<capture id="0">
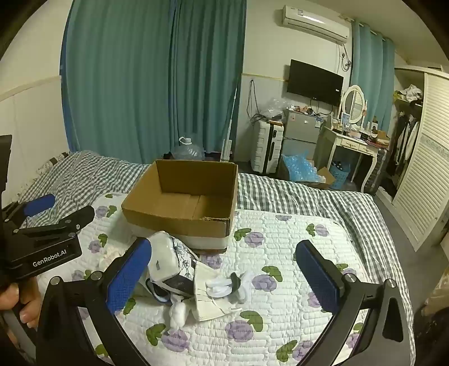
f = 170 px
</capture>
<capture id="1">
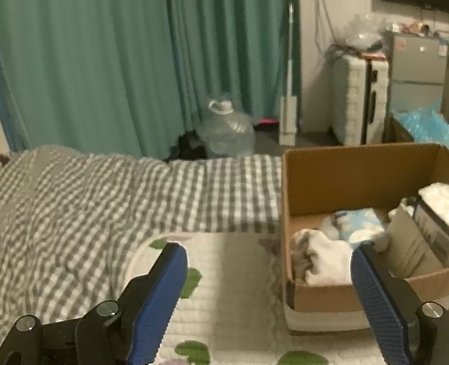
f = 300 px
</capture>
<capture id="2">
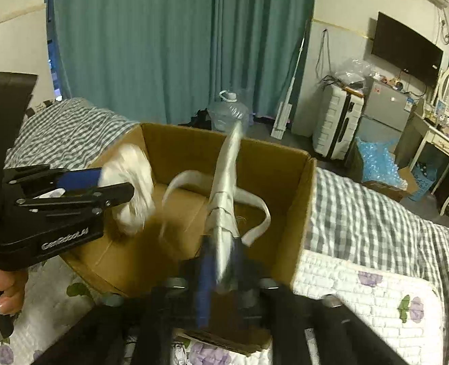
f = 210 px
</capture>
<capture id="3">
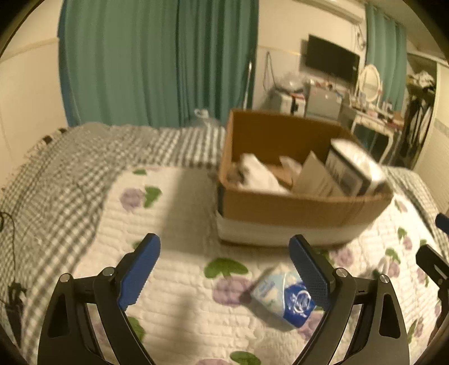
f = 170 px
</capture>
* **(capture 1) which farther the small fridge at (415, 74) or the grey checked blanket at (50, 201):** The small fridge
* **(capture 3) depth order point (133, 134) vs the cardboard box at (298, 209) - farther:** Point (133, 134)
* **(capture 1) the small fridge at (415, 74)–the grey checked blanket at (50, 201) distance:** 1.89 metres
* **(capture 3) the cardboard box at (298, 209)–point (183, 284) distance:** 0.15 metres
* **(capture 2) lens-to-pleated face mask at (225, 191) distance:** 0.14 metres
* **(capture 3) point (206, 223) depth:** 0.24 metres
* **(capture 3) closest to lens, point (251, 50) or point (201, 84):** Point (251, 50)
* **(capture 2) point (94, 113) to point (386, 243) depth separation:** 0.28 metres
